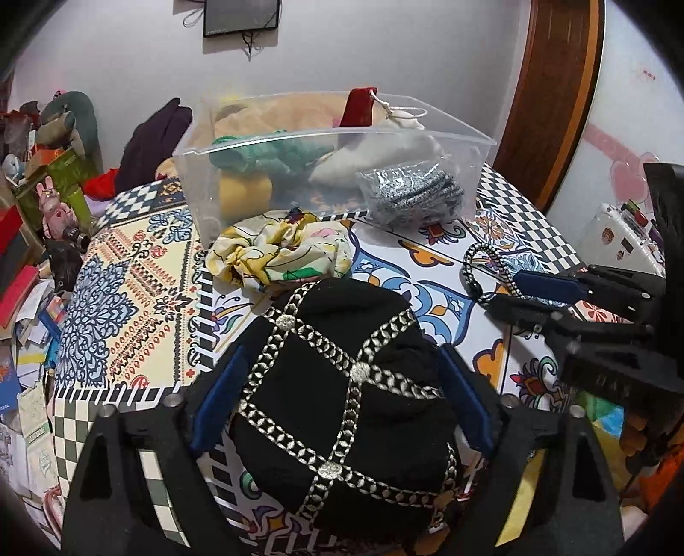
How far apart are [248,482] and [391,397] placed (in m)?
0.08

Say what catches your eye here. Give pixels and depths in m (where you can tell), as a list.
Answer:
- yellow floral scrunchie (278, 252): 0.135 m
- clear plastic bin (334, 141)
- plastic bag (410, 192): 0.168 m

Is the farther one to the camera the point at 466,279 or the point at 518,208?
the point at 518,208

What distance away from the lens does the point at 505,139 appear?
1.79m

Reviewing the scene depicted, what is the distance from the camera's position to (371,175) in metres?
0.17

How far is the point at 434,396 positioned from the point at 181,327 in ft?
0.46

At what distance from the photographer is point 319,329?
117 millimetres

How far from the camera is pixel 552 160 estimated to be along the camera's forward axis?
4.449 ft

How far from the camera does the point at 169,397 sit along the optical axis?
67 mm

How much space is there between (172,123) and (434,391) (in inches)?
38.25

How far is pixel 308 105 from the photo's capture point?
25.7cm

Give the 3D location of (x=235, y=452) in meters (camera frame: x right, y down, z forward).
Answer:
(-0.049, 0.081, 0.093)

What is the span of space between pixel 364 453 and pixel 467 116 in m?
2.32

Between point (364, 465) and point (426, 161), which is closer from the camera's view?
point (364, 465)

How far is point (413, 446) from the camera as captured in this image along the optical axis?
8.4 centimetres

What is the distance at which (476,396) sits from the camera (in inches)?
2.83

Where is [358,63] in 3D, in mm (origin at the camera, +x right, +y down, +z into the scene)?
(95, -1290, 1209)

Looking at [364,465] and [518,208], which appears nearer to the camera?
[364,465]
